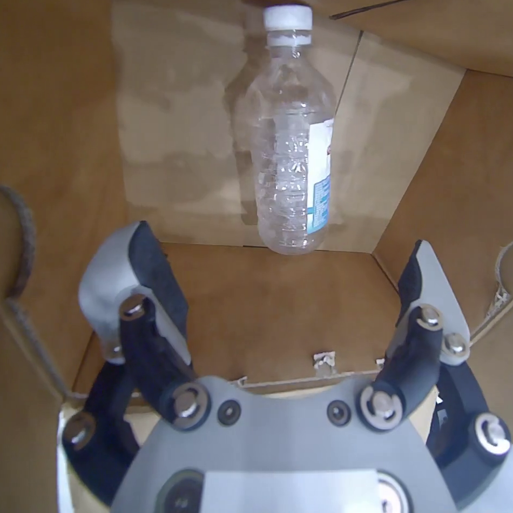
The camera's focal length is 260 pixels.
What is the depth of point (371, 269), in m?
0.304
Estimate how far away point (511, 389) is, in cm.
18.9
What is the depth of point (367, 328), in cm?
23.5
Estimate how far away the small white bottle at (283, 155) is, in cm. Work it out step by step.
Actual span ≈ 17.4 cm
Opposite edges: (277, 252), (294, 5)
Span in pixels = √((294 - 277)² + (252 - 5)²) = 248 px
Distance from the camera = focal length · actual span / span in pixels = 260 · 17.4 / 248 = 18.2 cm
